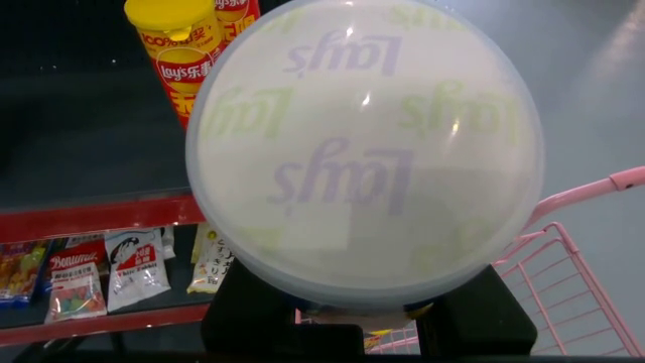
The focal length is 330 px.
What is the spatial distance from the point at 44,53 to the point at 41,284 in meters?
0.529

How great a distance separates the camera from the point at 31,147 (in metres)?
0.469

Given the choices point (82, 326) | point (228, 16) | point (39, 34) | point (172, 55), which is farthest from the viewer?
point (82, 326)

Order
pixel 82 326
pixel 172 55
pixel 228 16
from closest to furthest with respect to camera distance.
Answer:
pixel 172 55, pixel 228 16, pixel 82 326

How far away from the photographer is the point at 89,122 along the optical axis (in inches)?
19.54

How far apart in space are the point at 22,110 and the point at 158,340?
830mm

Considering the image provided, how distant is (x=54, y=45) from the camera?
546 mm

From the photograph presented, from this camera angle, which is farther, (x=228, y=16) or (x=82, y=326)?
(x=82, y=326)

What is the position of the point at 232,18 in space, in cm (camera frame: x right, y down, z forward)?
(-10.0, -19.1, 38.0)

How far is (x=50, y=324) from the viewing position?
28.90 inches

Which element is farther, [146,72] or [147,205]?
[146,72]

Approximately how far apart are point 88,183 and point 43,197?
51 millimetres

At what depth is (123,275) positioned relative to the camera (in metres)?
0.754

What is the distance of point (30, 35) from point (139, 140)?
0.279 metres

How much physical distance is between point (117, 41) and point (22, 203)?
29.7 centimetres

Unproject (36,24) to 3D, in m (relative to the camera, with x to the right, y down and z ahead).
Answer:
(-0.440, -0.251, 0.520)

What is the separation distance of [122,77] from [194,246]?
0.414m

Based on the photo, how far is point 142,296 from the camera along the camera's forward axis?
0.747 metres

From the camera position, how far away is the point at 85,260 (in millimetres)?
764

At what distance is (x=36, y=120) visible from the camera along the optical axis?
505mm

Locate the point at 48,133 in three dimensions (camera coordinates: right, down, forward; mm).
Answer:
(-394, -76, 486)

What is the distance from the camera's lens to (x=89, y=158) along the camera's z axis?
1.472 feet
